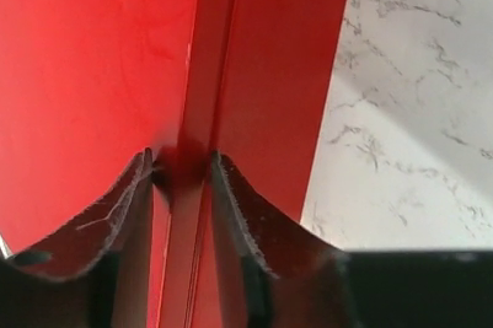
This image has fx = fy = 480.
Query: What's the distance between the gripper's fingertips and the box at [92, 22], in cm?
Result: 5.9 centimeters
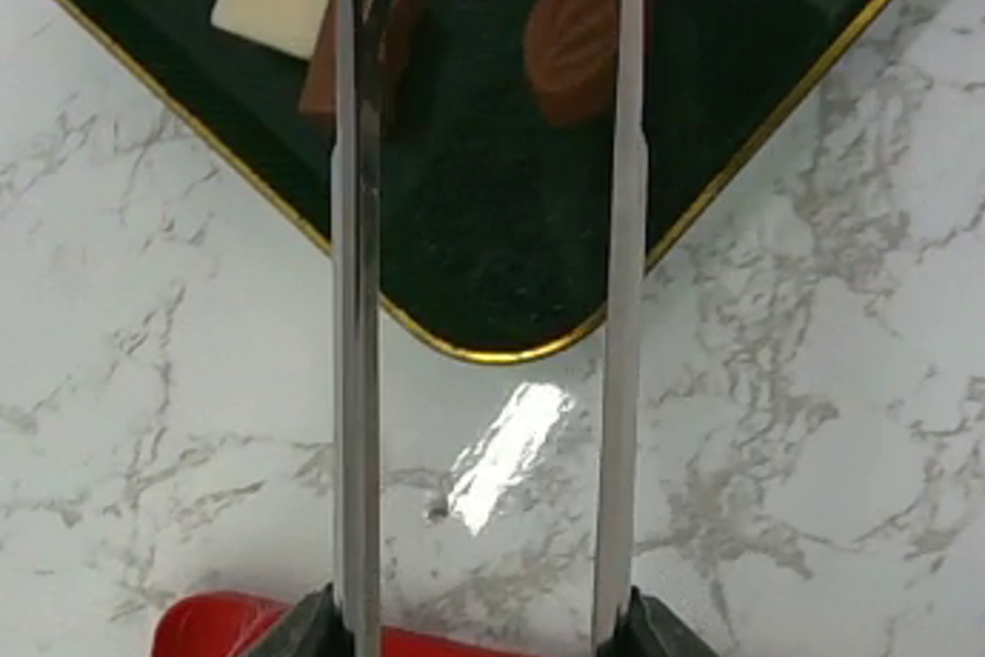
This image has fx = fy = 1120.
Query: What's the distance between the gripper's fingertips and the chocolate at [572, 32], in cm?
Result: 14.2 centimeters
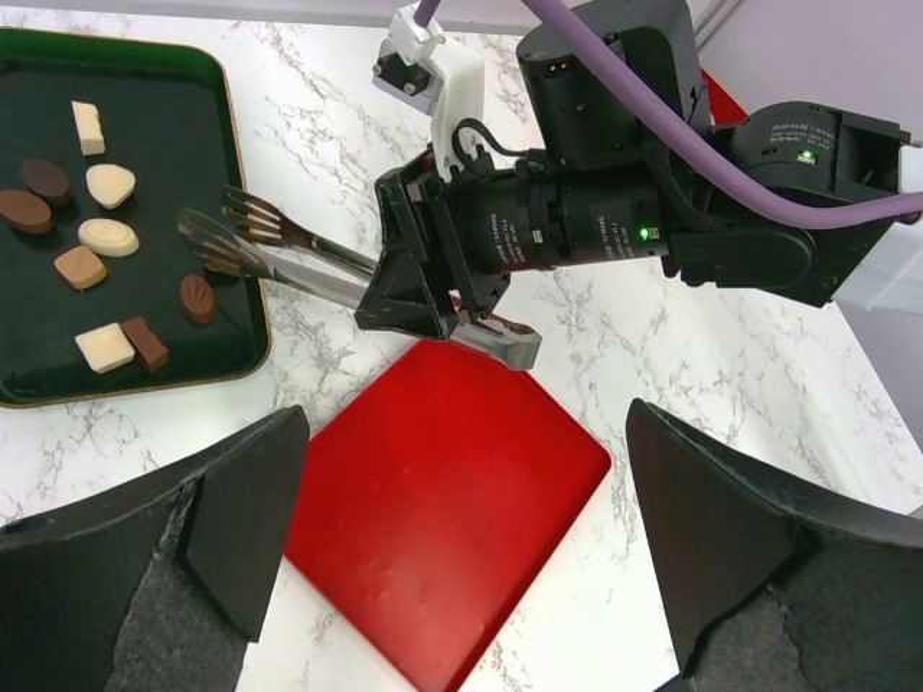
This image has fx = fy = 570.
Query: What's the distance between the gripper's fingertips and the oval brown chocolate, in cm?
Result: 33.7 centimeters
